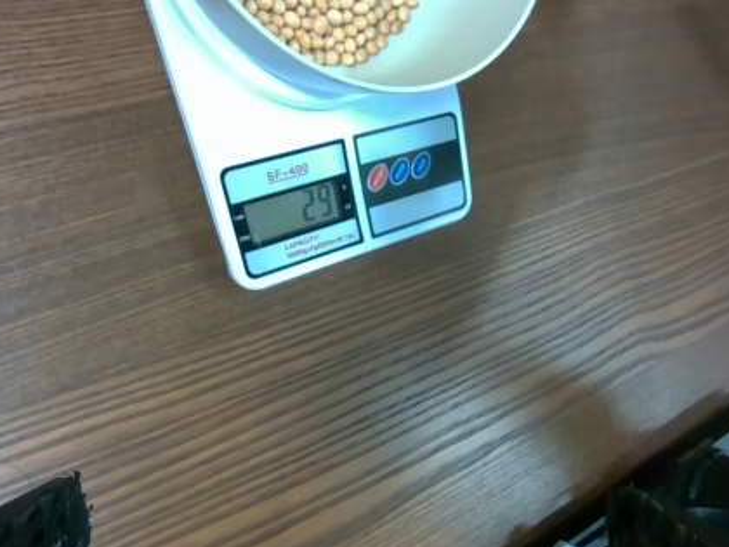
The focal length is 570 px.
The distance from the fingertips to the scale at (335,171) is 22.3 cm.
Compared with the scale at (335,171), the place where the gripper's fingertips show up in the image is lower.
